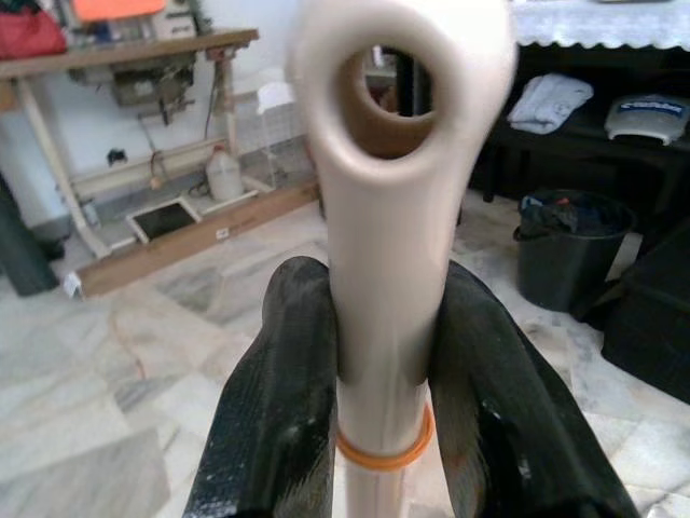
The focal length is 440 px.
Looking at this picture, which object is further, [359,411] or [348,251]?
[359,411]

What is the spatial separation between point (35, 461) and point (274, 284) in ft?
3.721

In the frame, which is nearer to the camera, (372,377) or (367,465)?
(372,377)

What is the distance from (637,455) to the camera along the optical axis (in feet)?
2.803

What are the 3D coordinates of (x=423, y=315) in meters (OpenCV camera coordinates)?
(0.013, 0.010, 0.078)

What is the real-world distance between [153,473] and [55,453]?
23.4 centimetres

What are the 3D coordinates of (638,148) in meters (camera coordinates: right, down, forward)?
(0.695, -0.269, 1.044)

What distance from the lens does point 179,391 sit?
1.048 m

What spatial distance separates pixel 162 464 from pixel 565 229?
106.4 centimetres

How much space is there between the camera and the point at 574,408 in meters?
0.074

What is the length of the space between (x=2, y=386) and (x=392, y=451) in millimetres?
1346

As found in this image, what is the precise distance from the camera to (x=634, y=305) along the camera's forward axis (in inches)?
36.65

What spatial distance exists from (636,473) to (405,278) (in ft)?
3.323

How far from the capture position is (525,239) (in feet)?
3.813

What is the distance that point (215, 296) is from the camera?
1.347 meters

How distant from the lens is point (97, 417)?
1.001m

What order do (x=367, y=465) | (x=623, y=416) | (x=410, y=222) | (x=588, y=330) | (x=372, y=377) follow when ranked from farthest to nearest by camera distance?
(x=588, y=330), (x=623, y=416), (x=367, y=465), (x=372, y=377), (x=410, y=222)

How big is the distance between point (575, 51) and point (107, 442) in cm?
149.0

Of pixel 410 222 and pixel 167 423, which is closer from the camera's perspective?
pixel 410 222

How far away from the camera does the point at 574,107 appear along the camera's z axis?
1.199 meters

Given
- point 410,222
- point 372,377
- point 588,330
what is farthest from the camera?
point 588,330

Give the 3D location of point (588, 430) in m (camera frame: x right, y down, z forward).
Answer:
(0.041, 0.029, 0.076)

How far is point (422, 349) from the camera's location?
0.084m
